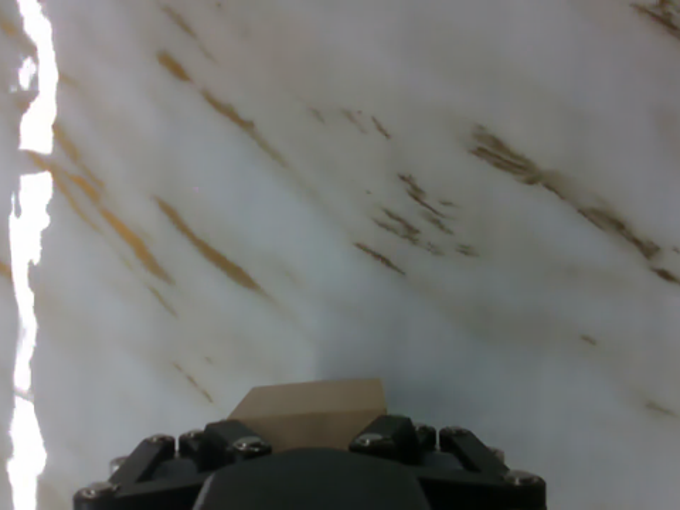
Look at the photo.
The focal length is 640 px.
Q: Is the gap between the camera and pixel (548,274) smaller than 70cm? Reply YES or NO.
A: YES.
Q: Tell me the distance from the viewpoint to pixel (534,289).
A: About 31.2cm from the camera.
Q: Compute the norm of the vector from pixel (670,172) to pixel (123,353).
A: 28.2cm or so.
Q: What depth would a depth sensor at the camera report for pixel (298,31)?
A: That's 31.1cm.
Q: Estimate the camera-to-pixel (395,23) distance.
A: About 30.7cm.
